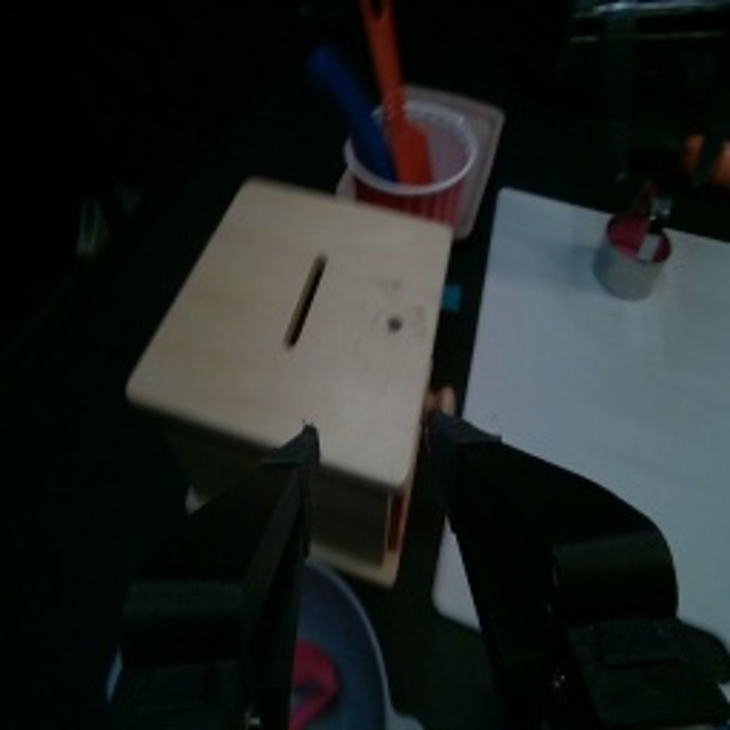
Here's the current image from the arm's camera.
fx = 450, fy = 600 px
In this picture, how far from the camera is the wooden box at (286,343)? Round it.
about 26cm
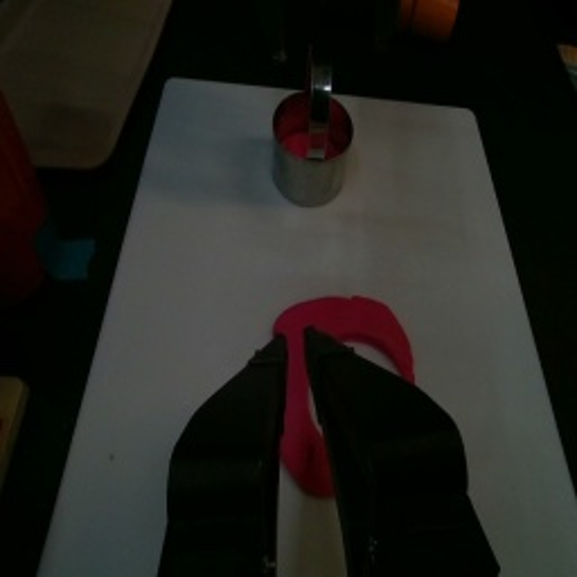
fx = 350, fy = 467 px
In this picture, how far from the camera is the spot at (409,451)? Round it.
about 7cm
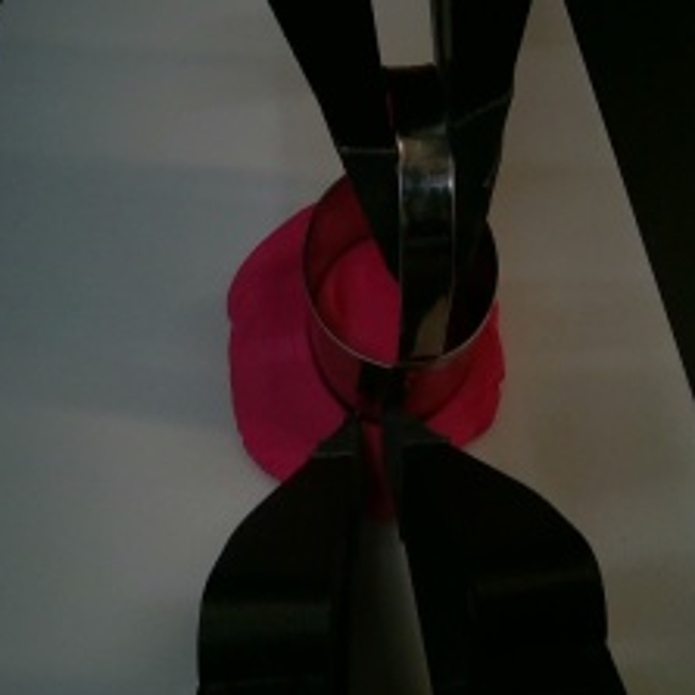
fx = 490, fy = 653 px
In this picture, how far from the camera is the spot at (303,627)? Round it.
about 7cm
